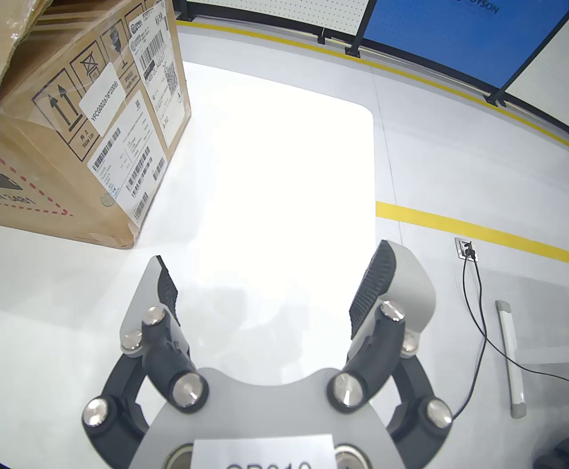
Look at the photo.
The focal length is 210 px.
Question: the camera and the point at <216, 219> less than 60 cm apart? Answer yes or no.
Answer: yes

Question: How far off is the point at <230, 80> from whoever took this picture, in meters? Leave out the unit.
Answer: 0.37

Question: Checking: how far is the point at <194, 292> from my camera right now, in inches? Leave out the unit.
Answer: 8

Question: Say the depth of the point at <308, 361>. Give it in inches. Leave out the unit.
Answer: 8

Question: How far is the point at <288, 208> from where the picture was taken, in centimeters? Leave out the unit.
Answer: 27

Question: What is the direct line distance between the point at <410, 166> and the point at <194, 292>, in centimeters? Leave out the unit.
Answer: 131

